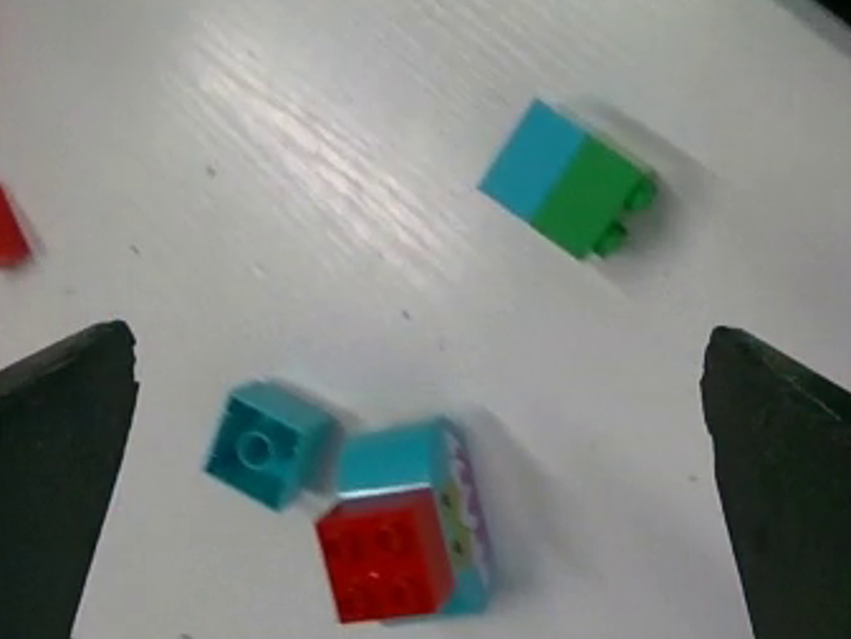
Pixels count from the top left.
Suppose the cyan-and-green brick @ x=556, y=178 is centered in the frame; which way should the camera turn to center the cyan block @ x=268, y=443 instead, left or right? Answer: left
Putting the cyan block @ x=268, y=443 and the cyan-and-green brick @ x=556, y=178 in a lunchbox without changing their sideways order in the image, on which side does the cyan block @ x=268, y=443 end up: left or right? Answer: left
